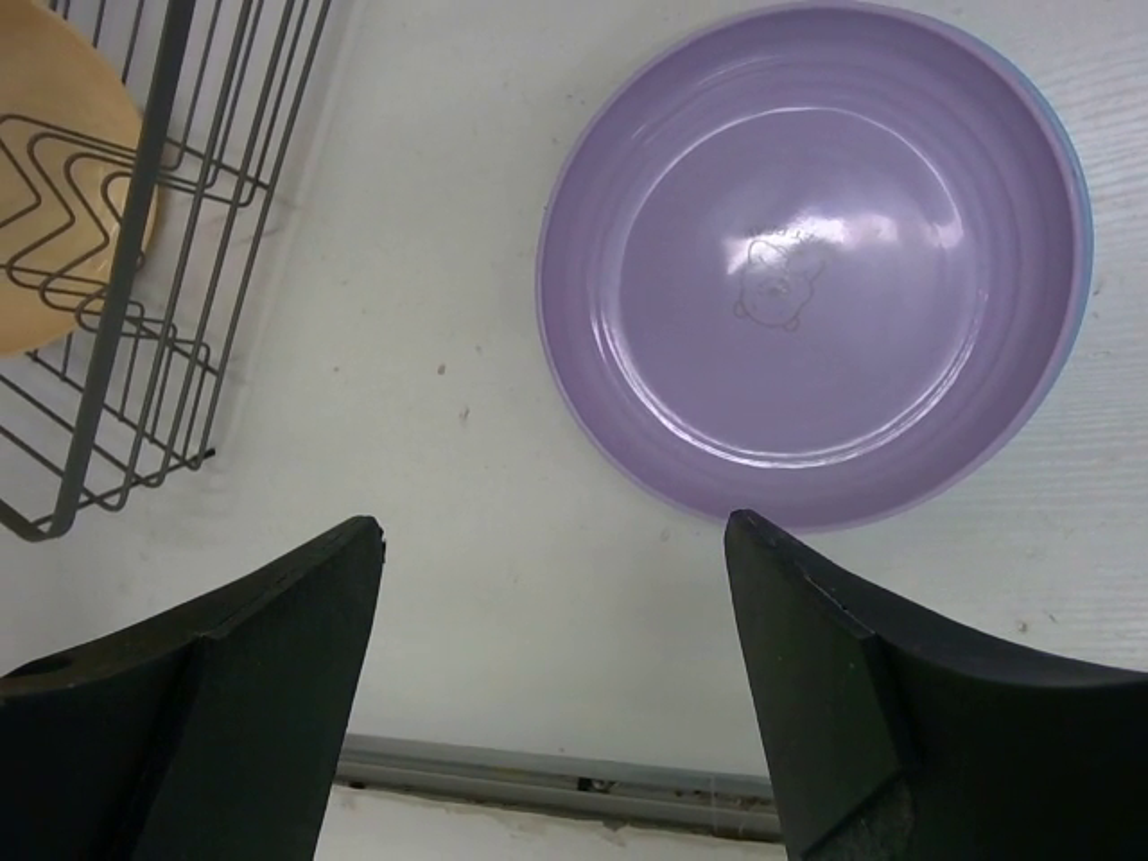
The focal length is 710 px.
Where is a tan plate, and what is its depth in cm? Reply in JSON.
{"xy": [58, 187], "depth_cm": 38.7}
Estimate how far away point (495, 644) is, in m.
0.374
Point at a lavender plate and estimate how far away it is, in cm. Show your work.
Location: (815, 259)
Opposite edges: (546, 221), (1081, 306)
Size in pixels = √((1081 − 546)² + (306 − 221)²) = 542 px
Actual size ≈ 19.7 cm
Depth = focal length × actual size ÷ size in pixels = 710 × 19.7 ÷ 542 = 25.8 cm
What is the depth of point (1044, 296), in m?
0.246
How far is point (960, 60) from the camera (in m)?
0.244
